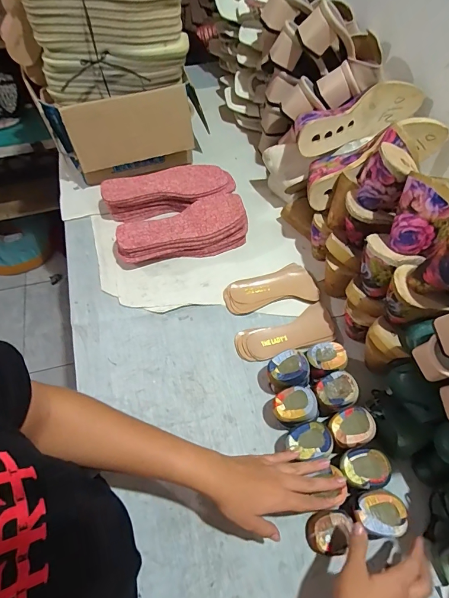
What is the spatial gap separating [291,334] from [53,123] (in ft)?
1.867

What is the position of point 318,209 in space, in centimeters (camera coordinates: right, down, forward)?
(16.2, -15.5, 61.5)

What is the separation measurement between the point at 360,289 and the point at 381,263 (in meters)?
0.066

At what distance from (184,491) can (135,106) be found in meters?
0.650

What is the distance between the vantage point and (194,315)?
2.067 ft

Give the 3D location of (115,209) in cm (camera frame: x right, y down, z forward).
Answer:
(-21.4, -17.5, 69.9)

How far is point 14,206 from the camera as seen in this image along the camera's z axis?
140.3 centimetres

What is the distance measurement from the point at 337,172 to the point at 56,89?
51.1 centimetres

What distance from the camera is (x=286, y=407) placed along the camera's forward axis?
503mm

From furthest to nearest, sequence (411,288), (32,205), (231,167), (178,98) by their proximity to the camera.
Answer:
1. (32,205)
2. (231,167)
3. (178,98)
4. (411,288)

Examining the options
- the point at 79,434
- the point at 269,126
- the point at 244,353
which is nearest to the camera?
the point at 79,434

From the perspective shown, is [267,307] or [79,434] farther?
[267,307]

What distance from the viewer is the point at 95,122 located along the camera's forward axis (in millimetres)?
658

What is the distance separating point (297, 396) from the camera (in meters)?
0.503

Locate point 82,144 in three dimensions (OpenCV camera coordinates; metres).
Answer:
(-0.270, -0.292, 0.676)

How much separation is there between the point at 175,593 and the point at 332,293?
50.6 centimetres

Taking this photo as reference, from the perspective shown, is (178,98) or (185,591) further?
(178,98)

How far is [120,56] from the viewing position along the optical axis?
593 millimetres

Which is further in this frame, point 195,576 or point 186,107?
point 186,107

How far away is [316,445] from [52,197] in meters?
1.377

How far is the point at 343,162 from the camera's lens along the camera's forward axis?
0.602 m

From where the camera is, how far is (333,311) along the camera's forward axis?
641mm

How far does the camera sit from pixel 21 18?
0.544 meters
